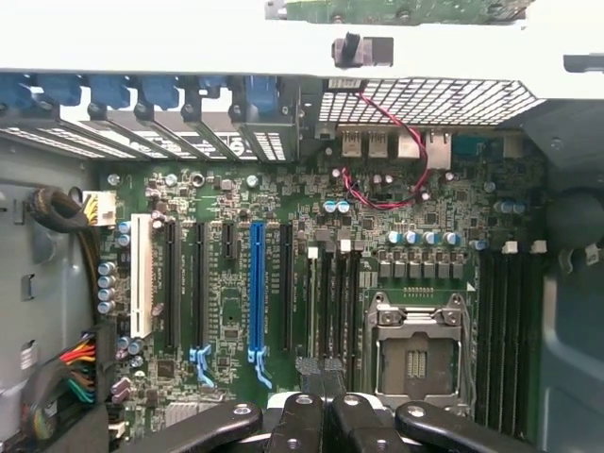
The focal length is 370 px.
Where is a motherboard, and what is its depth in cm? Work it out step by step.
Position in the image: (248, 269)
Endpoints: (99, 297), (524, 277)
Apparent span = sqrt((524 - 99)^2 + (297 - 277)^2) = 425 px
True span: about 30.3 cm
Distance from the camera = focal length * true span / apparent span = 370 * 30.3 / 425 = 26.4 cm
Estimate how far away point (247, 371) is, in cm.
27.0
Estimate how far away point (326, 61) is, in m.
0.116
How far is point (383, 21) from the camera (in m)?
0.233
